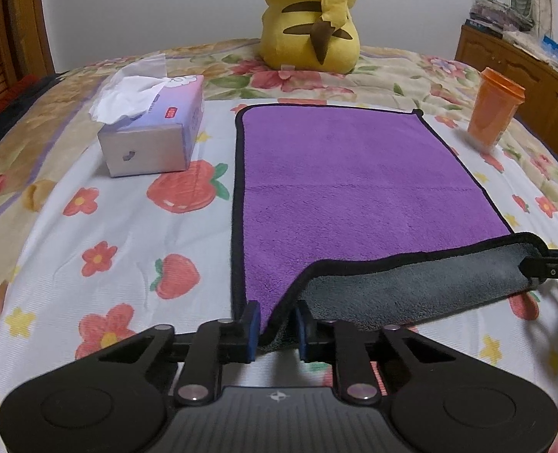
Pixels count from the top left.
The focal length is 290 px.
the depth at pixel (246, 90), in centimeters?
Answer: Approx. 47.0 centimeters
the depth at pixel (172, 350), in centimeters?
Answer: Approx. 8.5 centimeters
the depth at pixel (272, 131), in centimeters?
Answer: Approx. 31.7 centimeters
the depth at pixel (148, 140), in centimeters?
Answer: Approx. 23.3 centimeters
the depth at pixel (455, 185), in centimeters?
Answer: Approx. 27.6 centimeters
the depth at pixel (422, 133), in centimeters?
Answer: Approx. 35.7 centimeters
